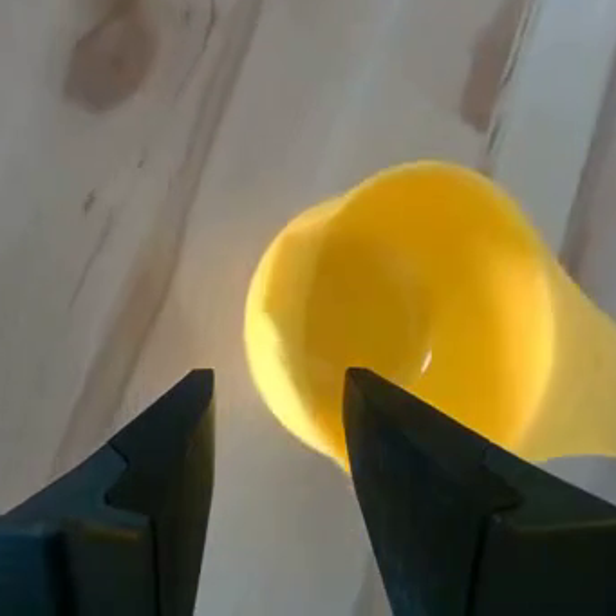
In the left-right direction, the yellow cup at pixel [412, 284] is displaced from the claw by 3.6 cm to the right.
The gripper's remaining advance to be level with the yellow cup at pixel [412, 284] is 4.8 cm.
